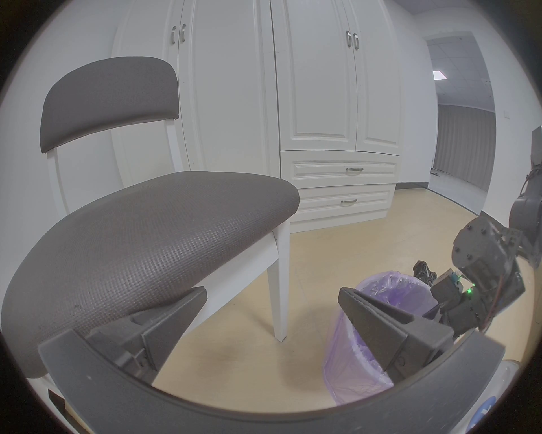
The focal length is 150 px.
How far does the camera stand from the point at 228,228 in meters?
0.087

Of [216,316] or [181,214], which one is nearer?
[181,214]

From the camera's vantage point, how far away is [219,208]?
10.4cm

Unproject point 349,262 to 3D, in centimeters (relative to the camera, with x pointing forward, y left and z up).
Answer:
(59.6, -35.8, -20.0)

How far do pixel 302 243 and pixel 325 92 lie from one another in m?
0.737

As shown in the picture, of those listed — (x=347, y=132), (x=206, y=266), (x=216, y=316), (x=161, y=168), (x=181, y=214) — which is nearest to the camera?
(x=206, y=266)

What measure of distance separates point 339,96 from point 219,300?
0.831 meters

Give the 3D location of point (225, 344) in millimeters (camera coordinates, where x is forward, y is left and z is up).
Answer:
(336, 134, -371)

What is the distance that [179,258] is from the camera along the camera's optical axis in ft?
0.215

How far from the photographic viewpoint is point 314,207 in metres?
0.767

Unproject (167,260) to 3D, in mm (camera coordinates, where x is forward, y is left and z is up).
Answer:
(62, 51, -21)

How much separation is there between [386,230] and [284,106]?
2.960 feet

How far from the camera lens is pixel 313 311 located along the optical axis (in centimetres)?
42.4

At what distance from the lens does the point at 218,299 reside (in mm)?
116

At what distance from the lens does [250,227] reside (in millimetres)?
97

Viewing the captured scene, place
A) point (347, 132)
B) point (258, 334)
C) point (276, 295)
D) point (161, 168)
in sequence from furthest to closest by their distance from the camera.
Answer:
point (347, 132) > point (161, 168) > point (258, 334) > point (276, 295)

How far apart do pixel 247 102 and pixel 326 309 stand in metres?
0.822

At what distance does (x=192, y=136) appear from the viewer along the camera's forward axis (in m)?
0.514

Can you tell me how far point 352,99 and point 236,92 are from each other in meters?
0.537

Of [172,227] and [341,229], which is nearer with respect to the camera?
[172,227]

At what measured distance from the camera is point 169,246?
0.067m

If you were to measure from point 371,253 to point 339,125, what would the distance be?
25.09 inches

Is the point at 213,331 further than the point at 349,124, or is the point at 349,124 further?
the point at 349,124
